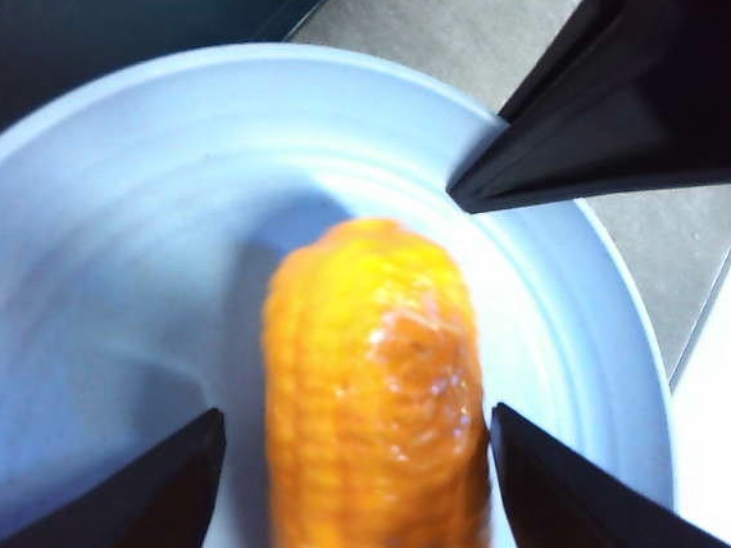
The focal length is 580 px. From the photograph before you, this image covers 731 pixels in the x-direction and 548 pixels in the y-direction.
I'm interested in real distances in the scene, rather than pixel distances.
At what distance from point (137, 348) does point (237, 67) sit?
6.6cm

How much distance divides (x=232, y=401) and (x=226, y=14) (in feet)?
0.603

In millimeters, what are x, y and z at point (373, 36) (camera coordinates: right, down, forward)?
(4, -114, 283)

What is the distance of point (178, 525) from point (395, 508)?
38 mm

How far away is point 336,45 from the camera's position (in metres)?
0.275

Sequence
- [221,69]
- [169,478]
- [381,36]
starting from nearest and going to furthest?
[169,478] < [221,69] < [381,36]

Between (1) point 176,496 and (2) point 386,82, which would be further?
(2) point 386,82

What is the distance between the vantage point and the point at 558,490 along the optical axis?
0.088 m

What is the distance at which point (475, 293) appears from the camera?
0.168 meters

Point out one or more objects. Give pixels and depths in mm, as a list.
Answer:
- plate [95,230]: 122 mm
- yellow-orange corn [376,398]: 108 mm

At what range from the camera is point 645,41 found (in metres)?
0.109

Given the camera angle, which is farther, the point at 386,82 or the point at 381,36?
the point at 381,36

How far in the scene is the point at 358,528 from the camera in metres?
0.107

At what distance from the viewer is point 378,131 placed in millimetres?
143

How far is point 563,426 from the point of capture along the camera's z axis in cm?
17.0

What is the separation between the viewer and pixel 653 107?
4.47 inches

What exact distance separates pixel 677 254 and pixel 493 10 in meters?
0.168

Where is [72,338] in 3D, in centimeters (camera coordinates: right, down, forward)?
(-6.2, 1.4, 12.3)
